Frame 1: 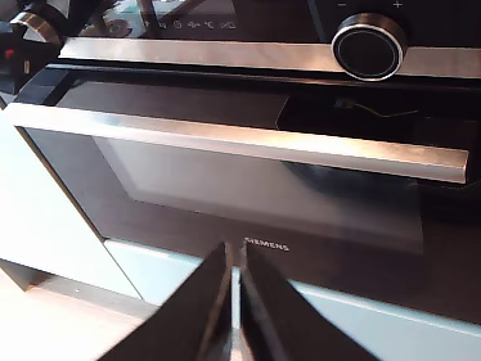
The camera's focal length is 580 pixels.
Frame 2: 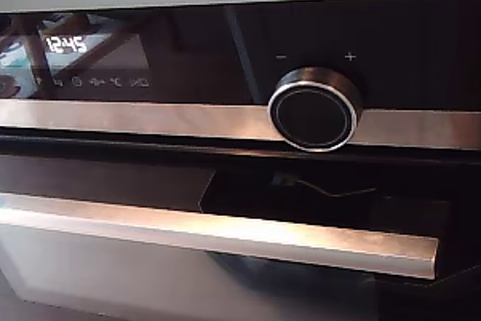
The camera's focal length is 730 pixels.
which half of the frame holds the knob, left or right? right
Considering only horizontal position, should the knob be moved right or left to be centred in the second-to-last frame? left
